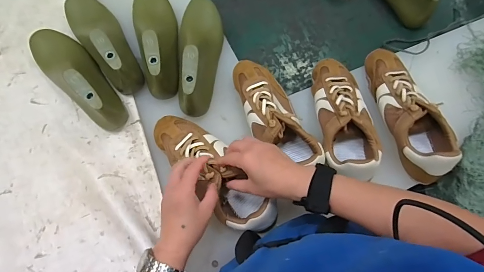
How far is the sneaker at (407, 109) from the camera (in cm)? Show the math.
Edges: (379, 49), (436, 181)
Real size across the view ≈ 26.2 cm
Apparent size = √((436 - 379)² + (181 - 49)²) = 144 px
Focal length ≈ 300 px
Depth = focal length · real size / apparent size = 300 · 26.2 / 144 = 54.6 cm
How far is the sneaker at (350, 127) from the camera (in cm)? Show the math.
Edges: (331, 59), (360, 180)
Real size across the view ≈ 22.2 cm
Apparent size = √((360 - 331)² + (180 - 59)²) = 124 px
Depth = focal length · real size / apparent size = 300 · 22.2 / 124 = 53.7 cm
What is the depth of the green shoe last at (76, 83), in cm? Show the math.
Edges: (33, 33), (126, 122)
Real size across the view ≈ 24.4 cm
Apparent size = √((126 - 33)² + (122 - 33)²) = 129 px
Depth = focal length · real size / apparent size = 300 · 24.4 / 129 = 56.7 cm
